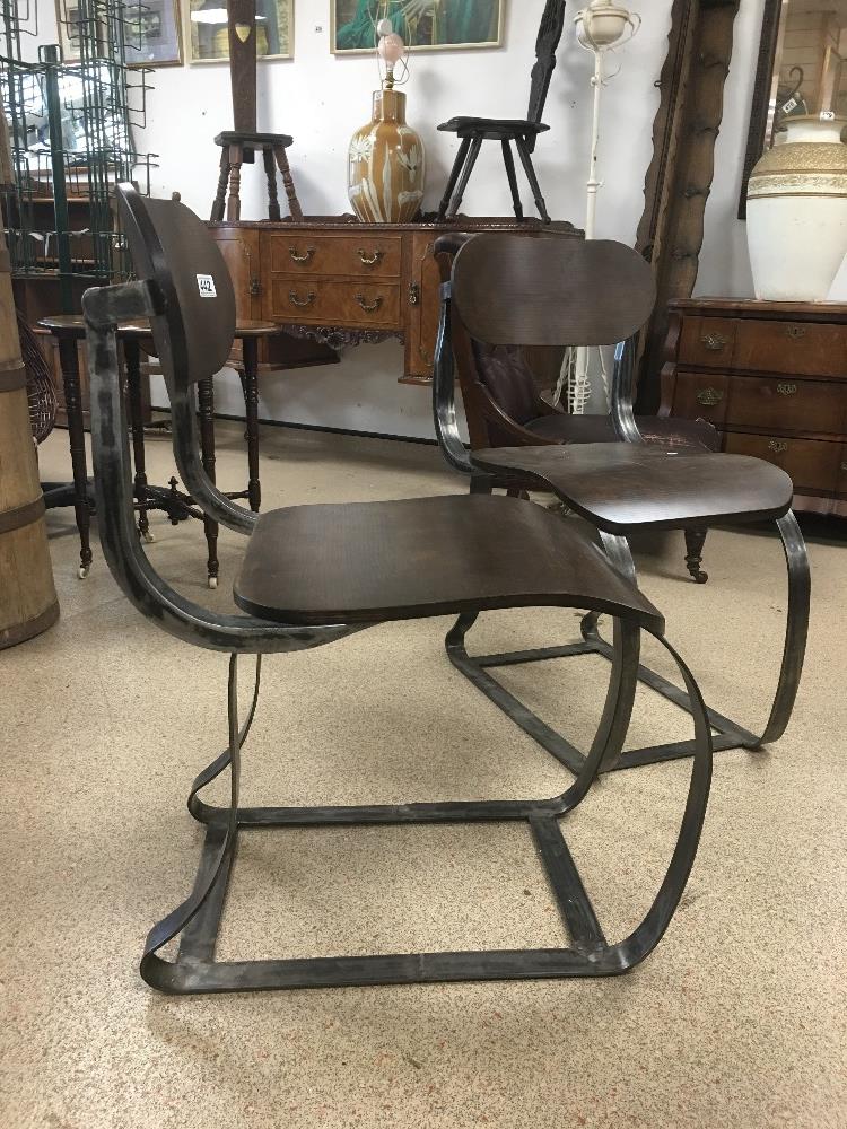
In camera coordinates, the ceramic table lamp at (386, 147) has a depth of 3.0m.
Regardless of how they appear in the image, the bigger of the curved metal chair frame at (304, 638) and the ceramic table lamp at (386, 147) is the curved metal chair frame.
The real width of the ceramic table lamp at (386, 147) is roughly 0.2m.
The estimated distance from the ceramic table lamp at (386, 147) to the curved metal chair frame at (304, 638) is 2.1m.
